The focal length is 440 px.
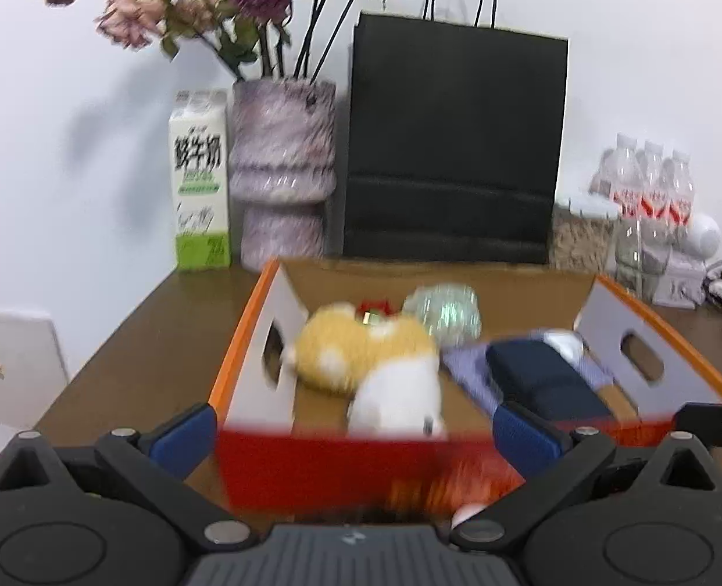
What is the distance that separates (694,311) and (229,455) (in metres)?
0.653

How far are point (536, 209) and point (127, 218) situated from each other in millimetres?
612

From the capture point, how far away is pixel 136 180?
0.605 meters

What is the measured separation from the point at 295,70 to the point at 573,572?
0.502 m

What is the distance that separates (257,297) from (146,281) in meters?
0.463

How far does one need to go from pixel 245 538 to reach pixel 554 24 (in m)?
0.692

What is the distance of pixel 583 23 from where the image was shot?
1.630 ft

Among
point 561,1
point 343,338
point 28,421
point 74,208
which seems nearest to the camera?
point 343,338

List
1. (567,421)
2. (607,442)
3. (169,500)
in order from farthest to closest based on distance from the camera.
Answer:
(567,421)
(607,442)
(169,500)

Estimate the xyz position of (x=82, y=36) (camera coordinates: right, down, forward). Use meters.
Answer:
(-0.450, -0.420, 0.504)

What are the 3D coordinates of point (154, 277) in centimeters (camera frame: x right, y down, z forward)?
(-34.4, -2.6, 66.9)

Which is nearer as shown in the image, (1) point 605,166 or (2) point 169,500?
(2) point 169,500

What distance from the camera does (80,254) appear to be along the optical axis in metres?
0.652

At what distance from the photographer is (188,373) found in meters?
0.339

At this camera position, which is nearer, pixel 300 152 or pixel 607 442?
pixel 607 442

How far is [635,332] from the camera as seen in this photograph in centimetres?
33.5

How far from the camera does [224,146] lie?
50.0 centimetres

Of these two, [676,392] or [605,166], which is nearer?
[676,392]

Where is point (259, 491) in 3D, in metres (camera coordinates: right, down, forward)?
(-0.052, 0.103, 0.204)

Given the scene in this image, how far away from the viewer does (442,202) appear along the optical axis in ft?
1.661

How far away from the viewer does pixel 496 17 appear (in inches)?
19.90

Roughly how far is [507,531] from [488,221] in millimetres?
489

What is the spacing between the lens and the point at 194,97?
487 millimetres
